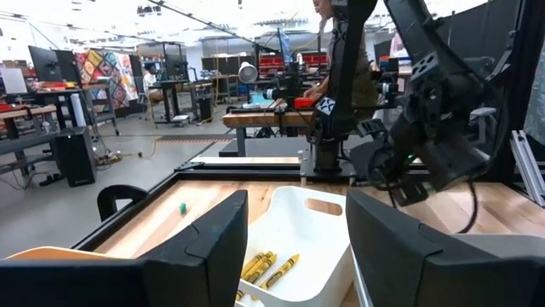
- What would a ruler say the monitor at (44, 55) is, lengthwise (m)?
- 0.40 metres
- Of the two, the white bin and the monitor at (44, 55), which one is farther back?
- the monitor
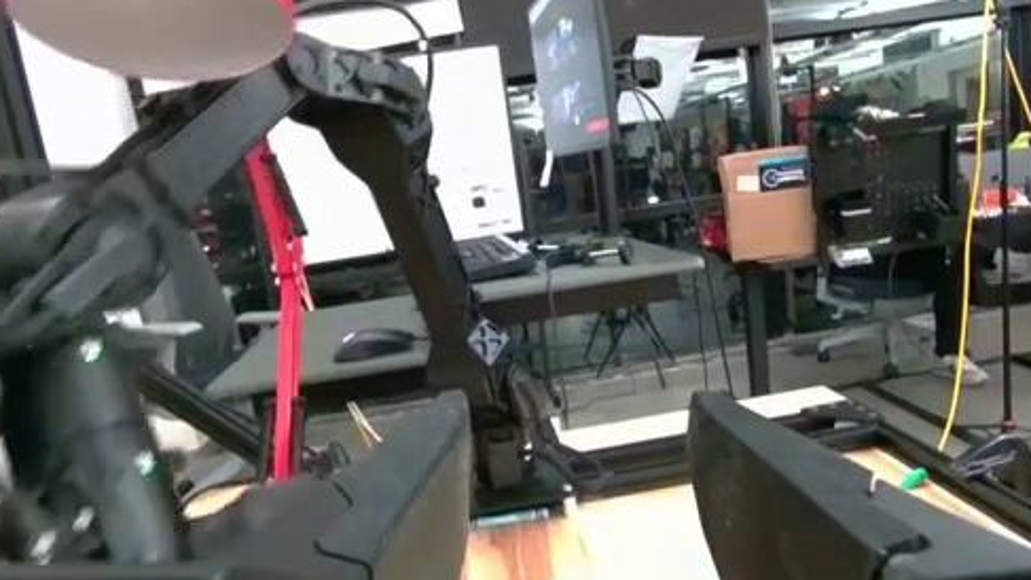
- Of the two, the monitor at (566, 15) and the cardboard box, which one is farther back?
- the cardboard box
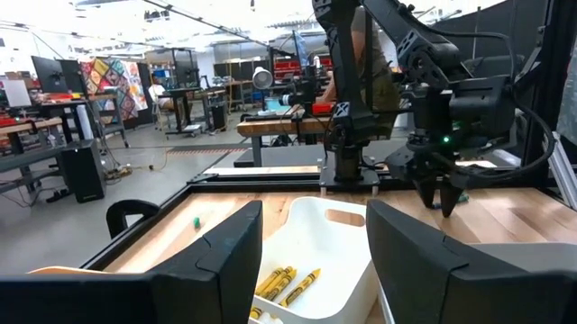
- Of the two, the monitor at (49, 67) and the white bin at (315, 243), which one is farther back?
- the monitor
